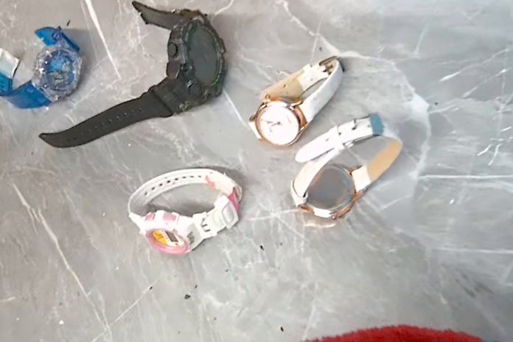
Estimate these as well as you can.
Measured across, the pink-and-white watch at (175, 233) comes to 0.061 m.
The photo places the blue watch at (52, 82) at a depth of 0.394 m.
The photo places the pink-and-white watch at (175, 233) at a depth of 0.291 m.
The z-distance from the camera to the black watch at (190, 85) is 0.322 m.
